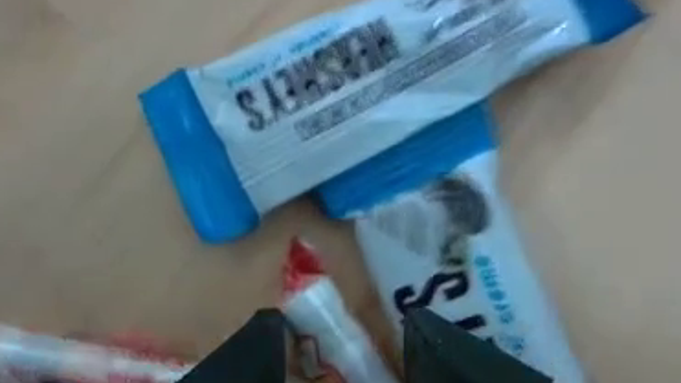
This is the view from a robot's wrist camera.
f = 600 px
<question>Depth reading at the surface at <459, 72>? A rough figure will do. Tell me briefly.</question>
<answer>Along the camera's viewing axis, the surface at <459, 72> is 11 centimetres out.</answer>
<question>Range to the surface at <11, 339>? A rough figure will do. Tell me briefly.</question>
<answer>From the viewpoint of this photo, the surface at <11, 339> is 10 centimetres away.</answer>
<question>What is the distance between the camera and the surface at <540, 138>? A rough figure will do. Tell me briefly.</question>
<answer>The surface at <540, 138> is at a depth of 12 centimetres.</answer>
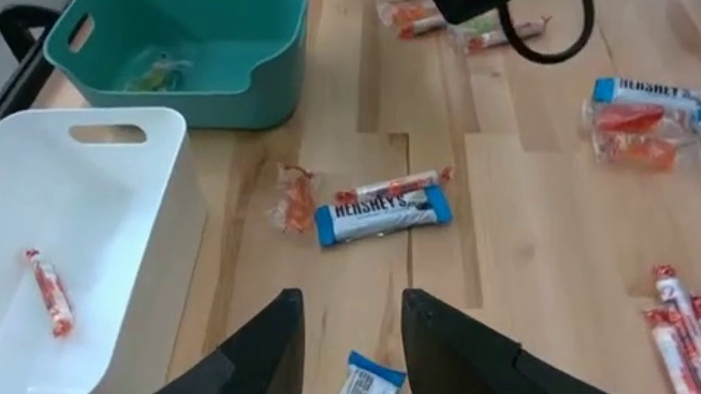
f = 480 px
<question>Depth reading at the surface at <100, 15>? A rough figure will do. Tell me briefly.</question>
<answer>Along the camera's viewing axis, the surface at <100, 15> is 42 centimetres out.</answer>
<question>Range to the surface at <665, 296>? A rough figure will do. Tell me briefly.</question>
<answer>From the viewpoint of this photo, the surface at <665, 296> is 30 centimetres away.</answer>
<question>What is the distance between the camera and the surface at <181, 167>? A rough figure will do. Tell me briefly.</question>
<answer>The surface at <181, 167> is at a depth of 29 centimetres.</answer>
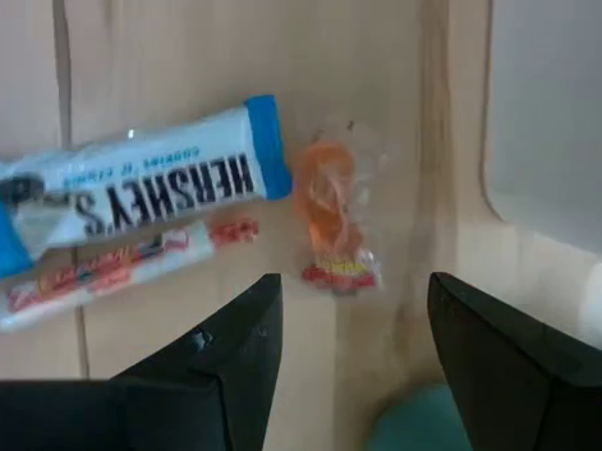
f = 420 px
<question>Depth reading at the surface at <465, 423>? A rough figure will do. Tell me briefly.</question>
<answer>Along the camera's viewing axis, the surface at <465, 423> is 9 centimetres out.</answer>
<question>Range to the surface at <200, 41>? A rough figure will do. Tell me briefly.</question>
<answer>From the viewpoint of this photo, the surface at <200, 41> is 13 centimetres away.</answer>
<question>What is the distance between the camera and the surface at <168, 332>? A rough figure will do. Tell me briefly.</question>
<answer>The surface at <168, 332> is at a depth of 14 centimetres.</answer>
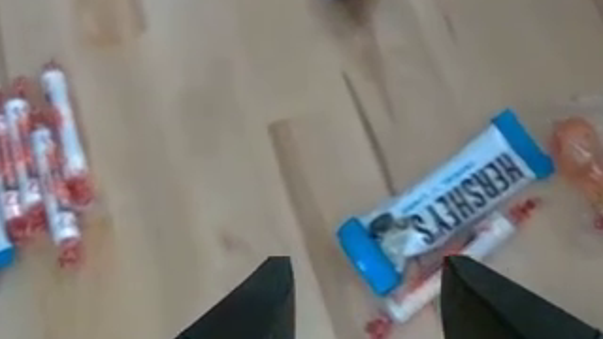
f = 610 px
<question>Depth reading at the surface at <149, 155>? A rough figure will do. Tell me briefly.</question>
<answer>Along the camera's viewing axis, the surface at <149, 155> is 31 centimetres out.</answer>
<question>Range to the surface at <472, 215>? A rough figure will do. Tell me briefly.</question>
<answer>From the viewpoint of this photo, the surface at <472, 215> is 25 centimetres away.</answer>
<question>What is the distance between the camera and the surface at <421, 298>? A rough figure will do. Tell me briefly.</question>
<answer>The surface at <421, 298> is at a depth of 25 centimetres.</answer>
